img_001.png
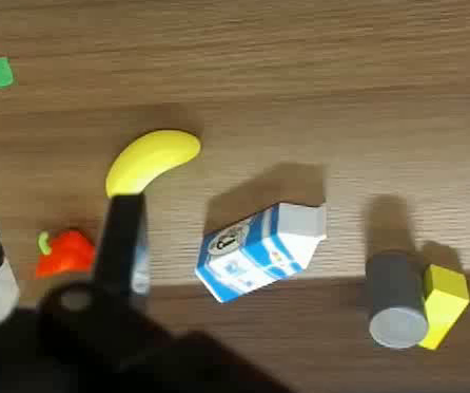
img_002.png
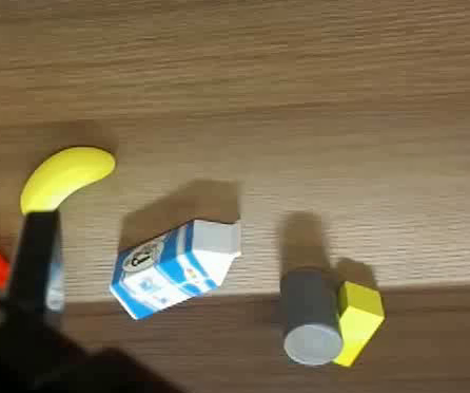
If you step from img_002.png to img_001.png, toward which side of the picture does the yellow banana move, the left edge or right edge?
right edge

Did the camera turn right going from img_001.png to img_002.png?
yes

